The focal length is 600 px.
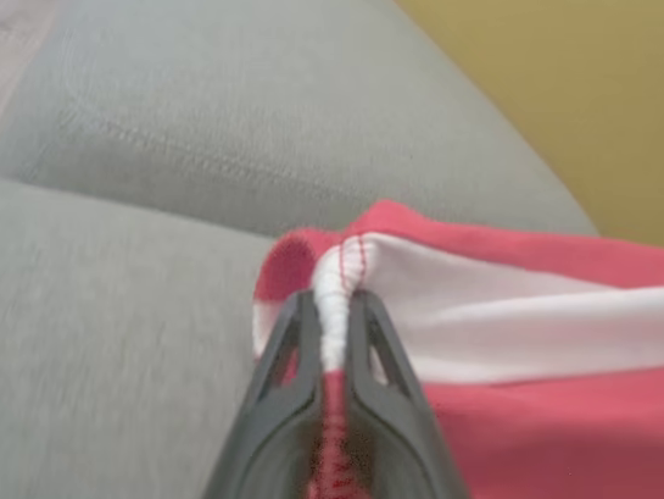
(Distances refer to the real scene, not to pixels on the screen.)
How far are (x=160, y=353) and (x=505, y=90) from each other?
0.82 metres

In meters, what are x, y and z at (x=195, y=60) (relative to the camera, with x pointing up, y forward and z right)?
(0.149, 0.470, -0.107)

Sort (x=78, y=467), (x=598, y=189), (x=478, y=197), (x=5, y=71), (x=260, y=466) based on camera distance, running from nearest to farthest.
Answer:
(x=260, y=466) → (x=78, y=467) → (x=478, y=197) → (x=598, y=189) → (x=5, y=71)

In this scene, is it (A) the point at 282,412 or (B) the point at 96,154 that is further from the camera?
(B) the point at 96,154

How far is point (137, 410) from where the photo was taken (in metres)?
0.17

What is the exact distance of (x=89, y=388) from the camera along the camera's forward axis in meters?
0.17

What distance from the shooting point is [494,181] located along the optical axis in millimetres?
543

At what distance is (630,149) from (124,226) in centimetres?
59.7

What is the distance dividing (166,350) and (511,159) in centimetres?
49.1

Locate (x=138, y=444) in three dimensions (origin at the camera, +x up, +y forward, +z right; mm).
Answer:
(-53, 161, -53)

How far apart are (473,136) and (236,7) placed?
0.27m

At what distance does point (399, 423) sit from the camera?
0.245ft

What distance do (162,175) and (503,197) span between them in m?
0.30

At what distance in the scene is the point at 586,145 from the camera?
2.376 feet

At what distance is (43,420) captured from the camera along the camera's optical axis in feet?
0.51

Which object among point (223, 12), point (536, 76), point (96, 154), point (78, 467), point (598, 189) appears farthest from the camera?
point (536, 76)

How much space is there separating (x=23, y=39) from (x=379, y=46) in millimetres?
860

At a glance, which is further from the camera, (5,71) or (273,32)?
(5,71)

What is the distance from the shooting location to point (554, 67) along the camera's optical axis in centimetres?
81.0

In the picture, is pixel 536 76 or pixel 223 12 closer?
pixel 223 12

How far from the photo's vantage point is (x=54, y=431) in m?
0.15

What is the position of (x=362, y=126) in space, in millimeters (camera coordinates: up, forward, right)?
(103, 503, 26)

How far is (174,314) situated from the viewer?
0.21 metres
